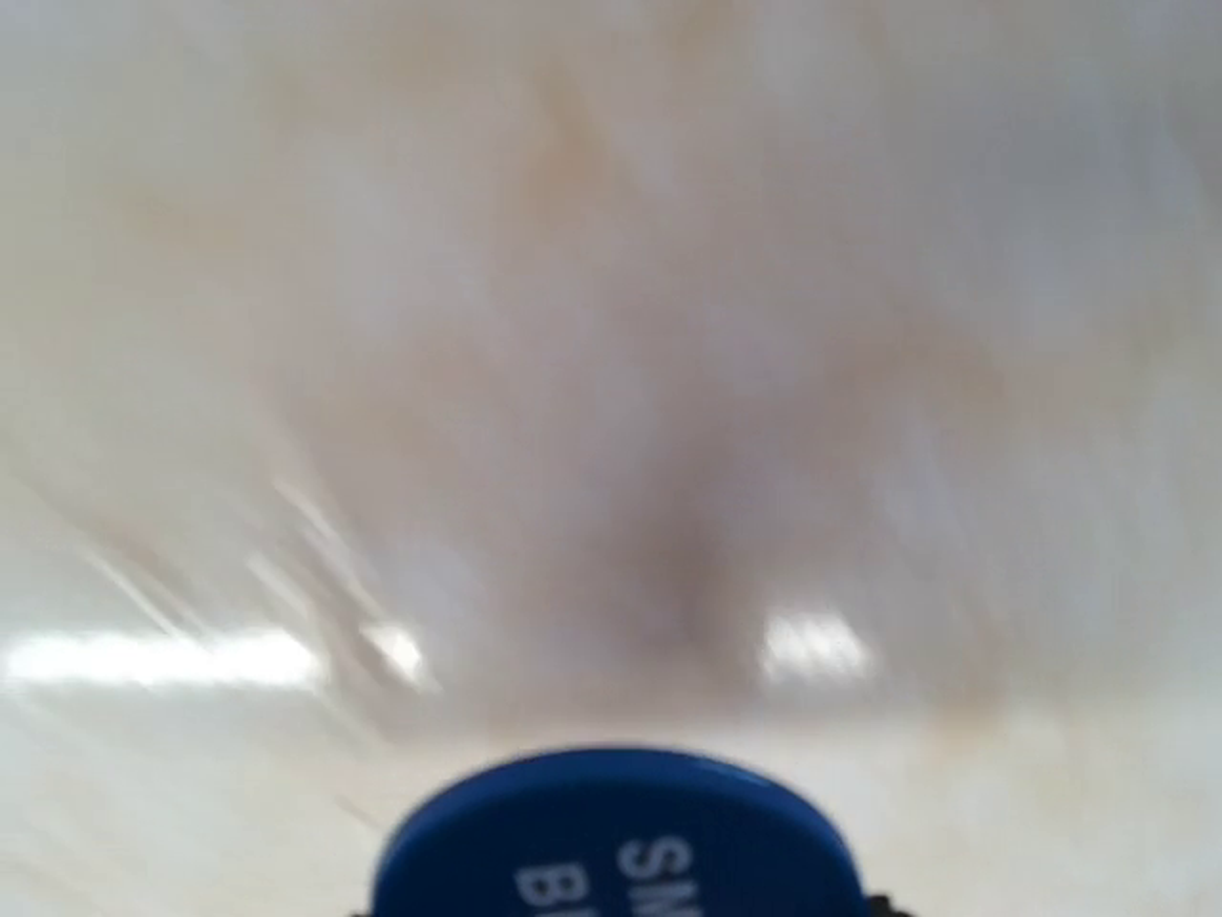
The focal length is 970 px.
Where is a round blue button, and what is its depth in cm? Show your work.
Location: (596, 831)
Endpoints: (396, 832), (837, 832)
Apparent size = 837 - 396 = 441 px
Actual size ≈ 4.0 cm
Depth = focal length × actual size / apparent size = 970 × 4.0 / 441 = 8.8 cm
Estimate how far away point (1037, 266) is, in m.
0.128
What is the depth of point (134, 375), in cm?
12.9
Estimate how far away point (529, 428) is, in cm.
13.2
